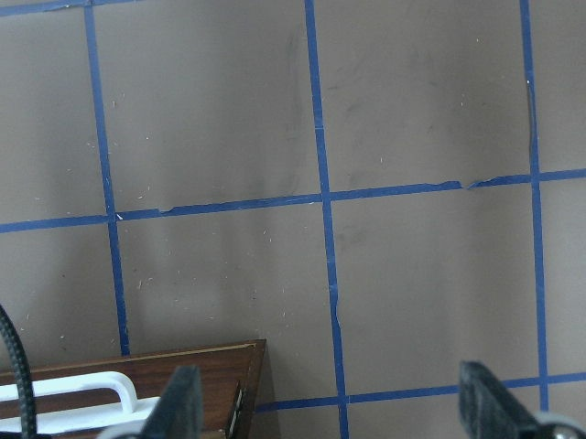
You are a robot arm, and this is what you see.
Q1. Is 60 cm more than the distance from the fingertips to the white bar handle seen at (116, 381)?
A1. Yep.

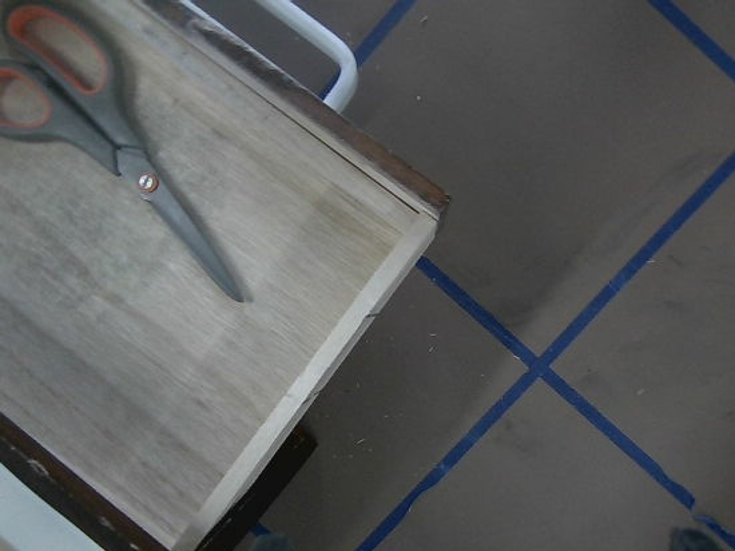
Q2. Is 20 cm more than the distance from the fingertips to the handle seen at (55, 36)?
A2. Nope.

